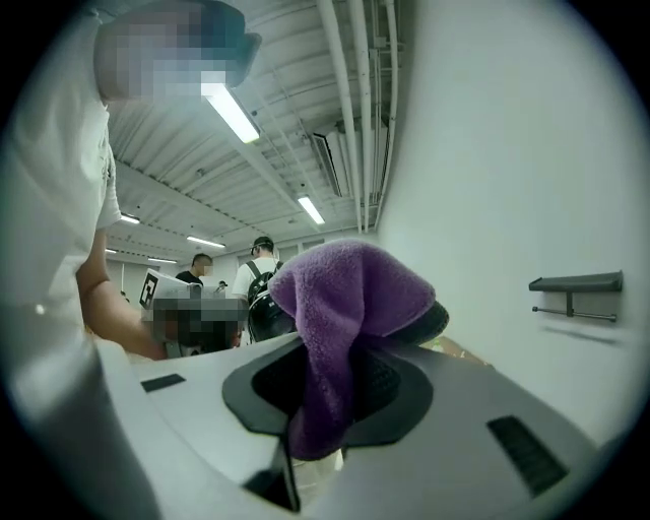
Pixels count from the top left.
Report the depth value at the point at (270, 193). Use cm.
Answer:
~254.9cm
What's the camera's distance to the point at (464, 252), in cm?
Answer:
~71.6cm
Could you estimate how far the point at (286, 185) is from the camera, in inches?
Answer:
~93.2in
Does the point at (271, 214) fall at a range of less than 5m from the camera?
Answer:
Yes
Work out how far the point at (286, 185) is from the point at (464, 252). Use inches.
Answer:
~98.7in
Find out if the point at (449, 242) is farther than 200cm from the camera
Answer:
No
